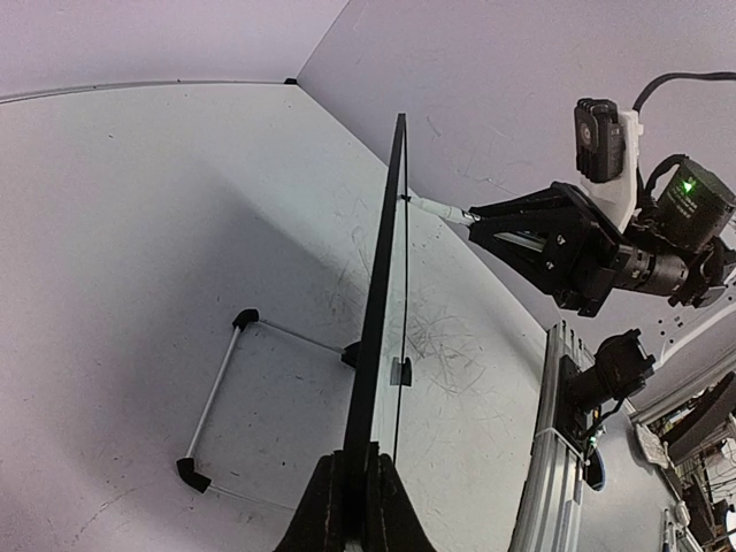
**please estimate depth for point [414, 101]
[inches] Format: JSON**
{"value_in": 27.9}

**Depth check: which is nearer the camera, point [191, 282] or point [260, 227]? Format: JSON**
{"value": "point [191, 282]"}

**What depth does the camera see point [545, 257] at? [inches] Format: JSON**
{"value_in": 10.1}

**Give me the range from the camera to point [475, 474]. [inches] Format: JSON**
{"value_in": 14.1}

